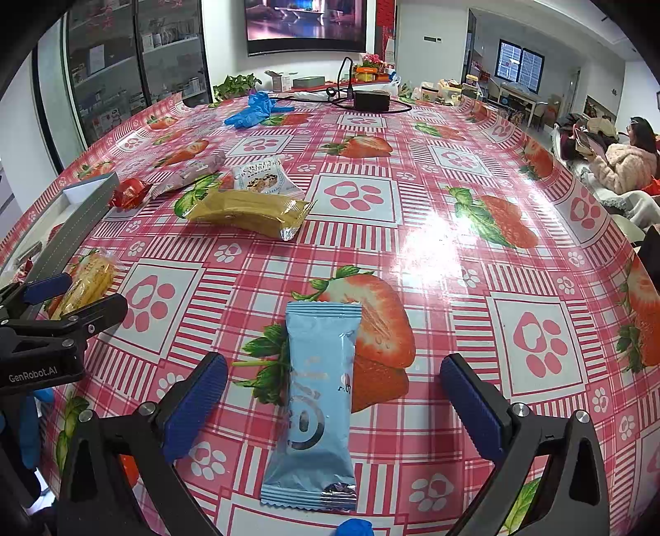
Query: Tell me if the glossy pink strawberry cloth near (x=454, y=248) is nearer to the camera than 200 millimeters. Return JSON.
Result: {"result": true}
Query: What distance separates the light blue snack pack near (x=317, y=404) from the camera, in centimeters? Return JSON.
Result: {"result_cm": 8.5}
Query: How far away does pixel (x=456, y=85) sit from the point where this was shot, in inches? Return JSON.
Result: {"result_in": 40.1}
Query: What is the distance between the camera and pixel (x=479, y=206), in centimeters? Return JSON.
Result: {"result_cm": 19.1}
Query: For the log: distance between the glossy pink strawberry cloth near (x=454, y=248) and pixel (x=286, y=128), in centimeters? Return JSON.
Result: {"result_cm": 29.4}
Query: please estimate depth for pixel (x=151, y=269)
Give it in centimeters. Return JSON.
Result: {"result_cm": 14.8}
